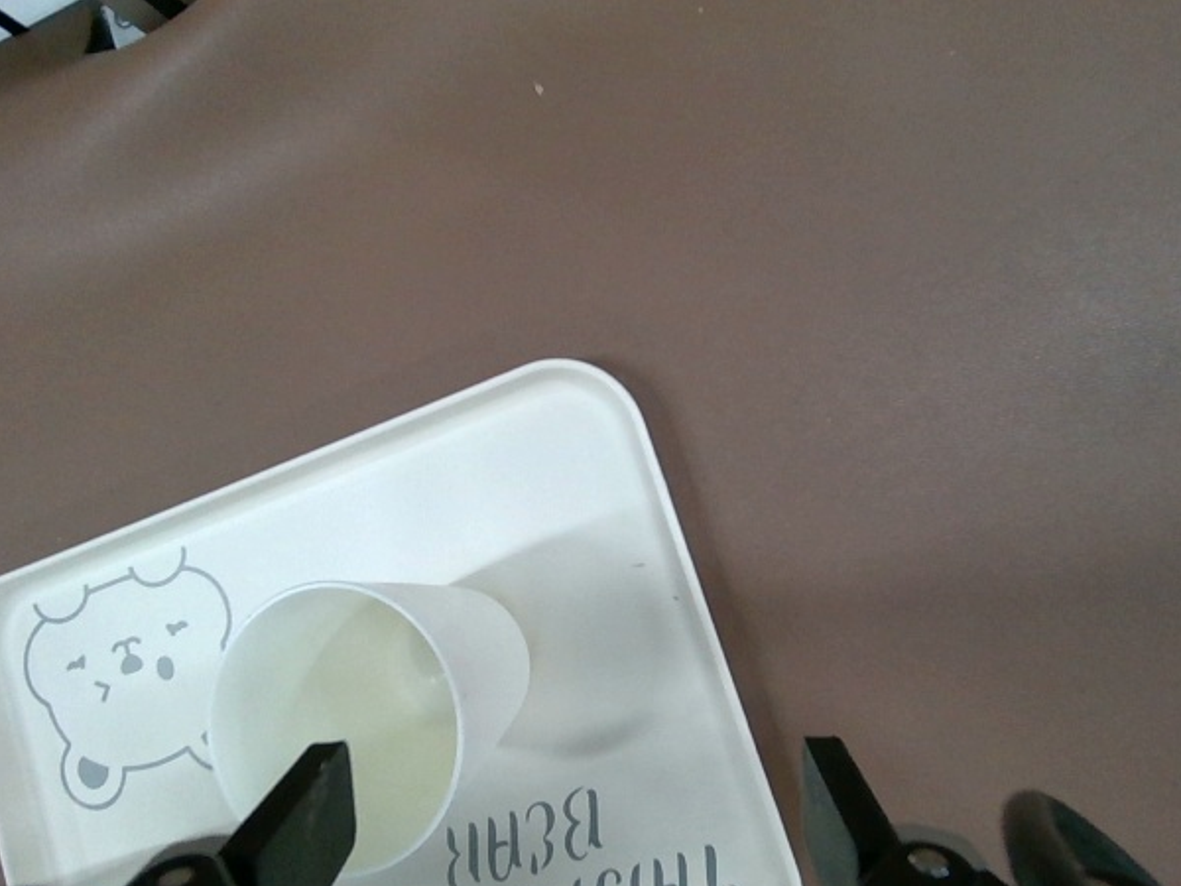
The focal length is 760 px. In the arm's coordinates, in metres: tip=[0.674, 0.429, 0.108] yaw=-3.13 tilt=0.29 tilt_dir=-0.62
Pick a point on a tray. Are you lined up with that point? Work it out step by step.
Tray: at (585, 493)
Going straight down, the gripper lands at: (663, 659)
Error right in the image ≈ -0.027 m
Error up in the image ≈ 0.058 m
Image right, in the arm's axes = (cos(yaw), sin(yaw)) = (cos(-3.13), sin(-3.13)) = (-1.000, -0.012)
Image up, in the arm's axes = (-sin(yaw), cos(yaw)) = (0.012, -1.000)
Move = error right × image right + error up × image up = -0.027 × (-1.000, -0.012) + 0.058 × (0.012, -1.000) = (0.028, -0.058) m
New position = tip + move = (0.674, 0.429) + (0.028, -0.058) = (0.702, 0.371) m
Distance to move = √(0.028² + (-0.058)²) = 0.064 m
Lined up (within 0.02 m)? 0.064 ≥ 0.02, so no
